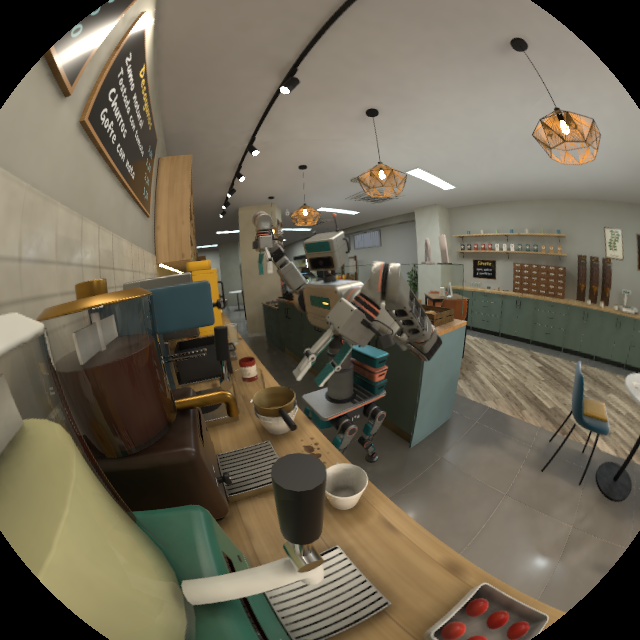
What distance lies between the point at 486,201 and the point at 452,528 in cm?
545.5

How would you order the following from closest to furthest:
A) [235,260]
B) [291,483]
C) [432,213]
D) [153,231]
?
[291,483] → [153,231] → [432,213] → [235,260]

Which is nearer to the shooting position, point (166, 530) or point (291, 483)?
point (291, 483)

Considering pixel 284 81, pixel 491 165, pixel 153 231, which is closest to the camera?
pixel 284 81

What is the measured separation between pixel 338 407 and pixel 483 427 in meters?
1.42

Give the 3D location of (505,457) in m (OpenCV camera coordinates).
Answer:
(1.403, 1.040, 1.121)

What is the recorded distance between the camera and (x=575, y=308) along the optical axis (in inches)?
83.39

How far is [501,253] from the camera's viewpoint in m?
3.70

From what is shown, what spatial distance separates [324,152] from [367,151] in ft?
1.73

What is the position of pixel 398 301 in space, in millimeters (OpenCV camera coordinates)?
(166, -39, 469)

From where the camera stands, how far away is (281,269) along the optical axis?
53.15 inches

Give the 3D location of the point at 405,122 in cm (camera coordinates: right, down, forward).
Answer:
(83.0, -191.8, 155.2)

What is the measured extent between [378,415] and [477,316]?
404.4 centimetres

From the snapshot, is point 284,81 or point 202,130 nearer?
point 284,81

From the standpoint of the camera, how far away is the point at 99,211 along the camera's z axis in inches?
19.12

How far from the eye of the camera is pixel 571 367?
75.52 inches

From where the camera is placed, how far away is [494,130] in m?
1.27

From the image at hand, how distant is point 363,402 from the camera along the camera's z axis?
4.301 ft

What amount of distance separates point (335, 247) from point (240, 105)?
158.9 centimetres

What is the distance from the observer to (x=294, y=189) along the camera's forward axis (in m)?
3.62

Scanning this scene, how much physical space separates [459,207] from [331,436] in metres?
5.48

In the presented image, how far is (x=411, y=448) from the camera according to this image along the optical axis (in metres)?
1.50

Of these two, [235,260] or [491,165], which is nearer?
[491,165]
